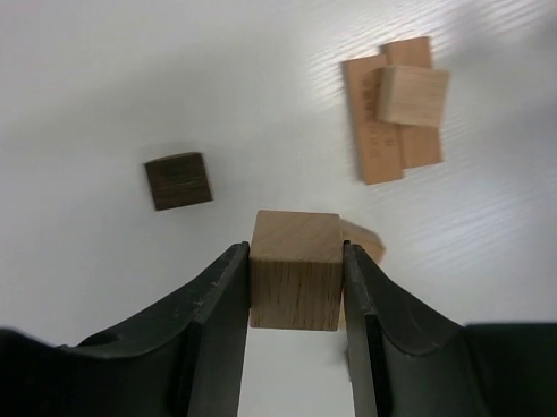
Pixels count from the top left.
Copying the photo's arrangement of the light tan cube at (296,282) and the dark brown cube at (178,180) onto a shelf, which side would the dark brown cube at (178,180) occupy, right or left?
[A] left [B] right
A
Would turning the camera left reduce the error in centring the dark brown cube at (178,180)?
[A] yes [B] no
A
